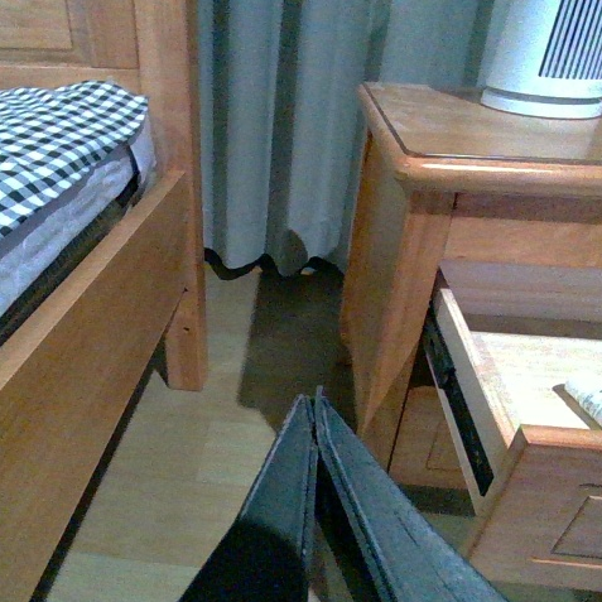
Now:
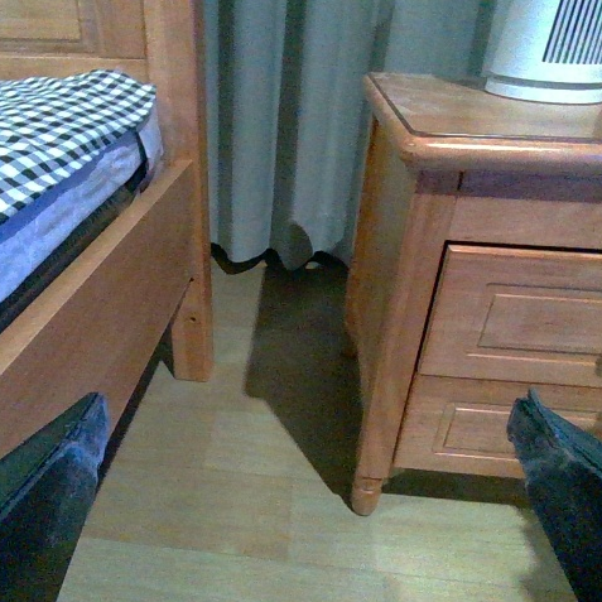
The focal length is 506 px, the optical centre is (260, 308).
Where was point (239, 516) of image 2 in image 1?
hidden
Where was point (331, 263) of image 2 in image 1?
[326, 268]
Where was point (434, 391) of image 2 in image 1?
[428, 409]
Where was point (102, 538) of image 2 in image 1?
[93, 553]
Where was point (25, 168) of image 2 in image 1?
[12, 190]
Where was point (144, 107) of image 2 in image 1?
[136, 120]
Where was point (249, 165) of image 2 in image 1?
[244, 172]
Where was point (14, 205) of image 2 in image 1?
[0, 230]
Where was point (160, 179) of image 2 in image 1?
[153, 192]
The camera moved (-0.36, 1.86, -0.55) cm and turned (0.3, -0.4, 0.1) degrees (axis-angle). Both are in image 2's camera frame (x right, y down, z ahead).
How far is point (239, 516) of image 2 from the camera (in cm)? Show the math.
In image 1: hidden, so can't triangulate
Depth: about 63.1 cm
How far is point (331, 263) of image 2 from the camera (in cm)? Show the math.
In image 1: (326, 268)
Lens distortion: small
Without the rotation = (326, 268) rotated by (-0.3, 0.4, -0.1) degrees = (330, 271)
Parallax in y = 271 - 263 = 8 px, too small to triangulate
Depth: about 119.4 cm
